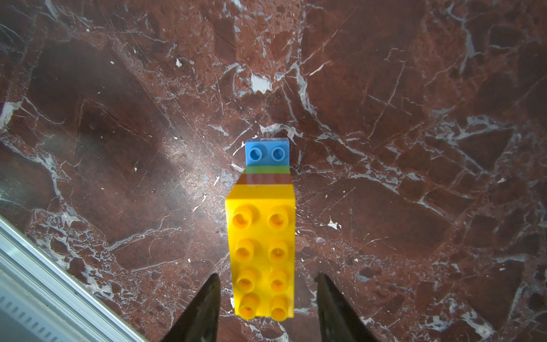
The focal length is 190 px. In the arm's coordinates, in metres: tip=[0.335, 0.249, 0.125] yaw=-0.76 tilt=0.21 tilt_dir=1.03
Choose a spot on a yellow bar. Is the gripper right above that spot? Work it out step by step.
Yellow bar: pixel (262, 245)
Spot straight below the gripper: (268, 282)
Offset right in the image ≈ -0.003 m
Offset up in the image ≈ 0.021 m
Image right, in the arm's axes = (cos(yaw), sin(yaw)) = (cos(-0.76), sin(-0.76)) = (0.725, -0.689)
Image up, in the arm's axes = (-sin(yaw), cos(yaw)) = (0.689, 0.725)
Move = offset right · image right + offset up · image up = -0.003 · (0.725, -0.689) + 0.021 · (0.689, 0.725) = (0.012, 0.017) m
Target = tip + move = (0.335, 0.249) + (0.012, 0.017) = (0.347, 0.266) m
Distance to move = √(0.012² + 0.017²) = 0.021 m
Lined up (within 0.02 m)? 0.021 ≥ 0.02, so no
